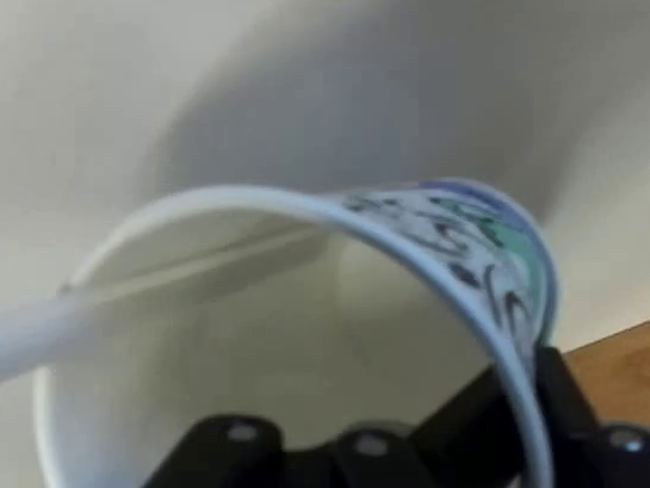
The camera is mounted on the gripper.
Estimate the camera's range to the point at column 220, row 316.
The depth is 21.4 cm.
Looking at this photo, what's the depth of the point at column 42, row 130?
That's 18.0 cm.
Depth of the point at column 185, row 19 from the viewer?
Looks like 17.9 cm.
